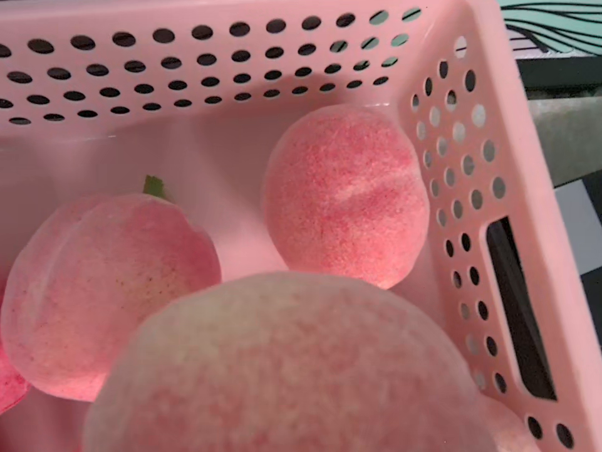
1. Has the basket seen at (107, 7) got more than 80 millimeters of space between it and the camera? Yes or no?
Yes.
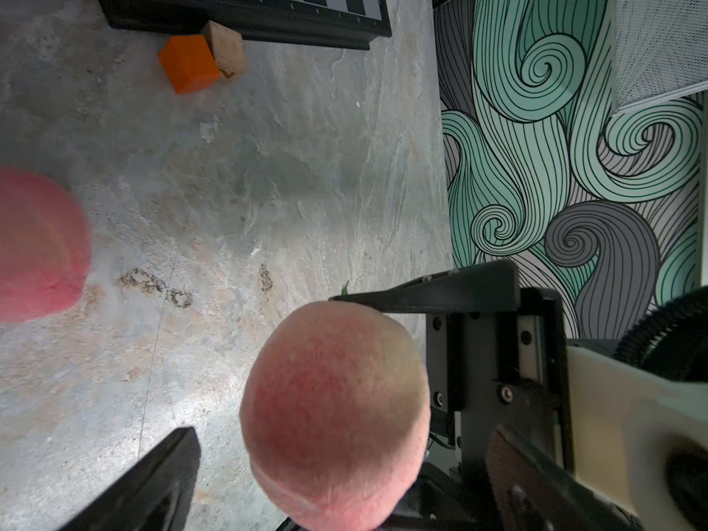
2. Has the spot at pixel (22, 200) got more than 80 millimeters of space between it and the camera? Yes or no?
Yes.
